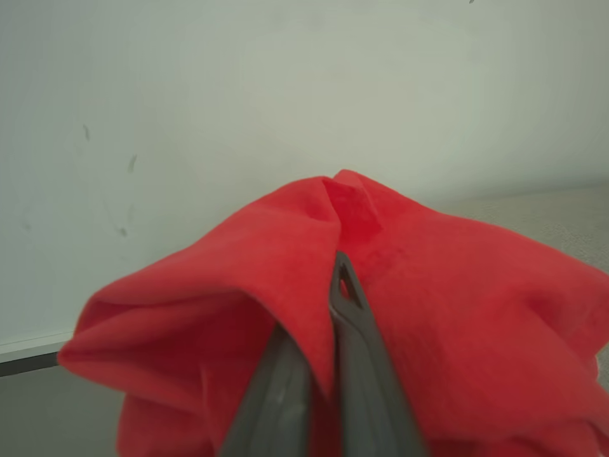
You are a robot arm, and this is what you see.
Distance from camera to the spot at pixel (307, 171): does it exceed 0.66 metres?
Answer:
no
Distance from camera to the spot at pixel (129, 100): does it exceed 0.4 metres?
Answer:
no
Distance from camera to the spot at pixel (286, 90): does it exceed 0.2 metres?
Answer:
yes
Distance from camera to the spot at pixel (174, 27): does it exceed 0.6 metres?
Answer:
no
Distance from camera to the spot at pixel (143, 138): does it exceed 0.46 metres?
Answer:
no
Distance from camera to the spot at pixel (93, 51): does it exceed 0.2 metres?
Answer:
yes
